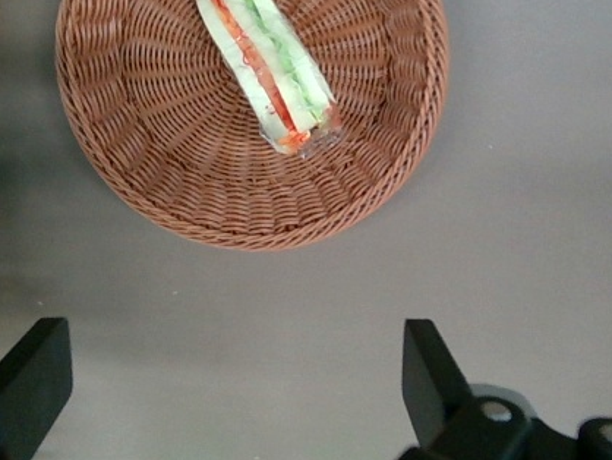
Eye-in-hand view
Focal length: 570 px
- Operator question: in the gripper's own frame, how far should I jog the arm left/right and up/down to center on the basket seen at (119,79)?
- left: 122 mm and up: 54 mm
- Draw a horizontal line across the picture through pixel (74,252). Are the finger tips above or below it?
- below
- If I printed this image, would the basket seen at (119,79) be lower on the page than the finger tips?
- no
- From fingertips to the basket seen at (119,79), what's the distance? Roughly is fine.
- 348 mm
